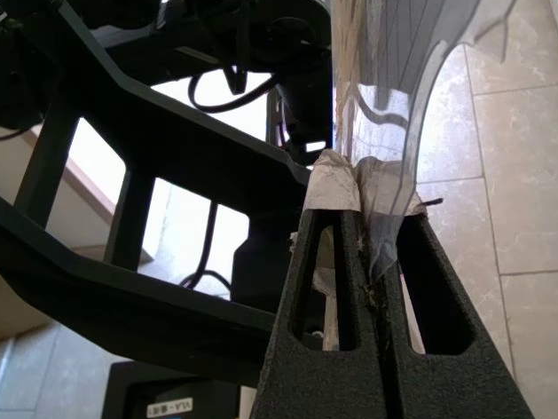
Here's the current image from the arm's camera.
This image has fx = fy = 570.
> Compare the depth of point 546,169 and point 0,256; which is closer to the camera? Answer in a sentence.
It looks like point 0,256 is nearer.
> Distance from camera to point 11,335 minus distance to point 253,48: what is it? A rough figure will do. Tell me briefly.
Close to 45 inches.
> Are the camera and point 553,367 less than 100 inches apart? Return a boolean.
true
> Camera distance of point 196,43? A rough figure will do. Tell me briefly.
About 20 inches.
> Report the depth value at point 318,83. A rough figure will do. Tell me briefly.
23 inches from the camera.
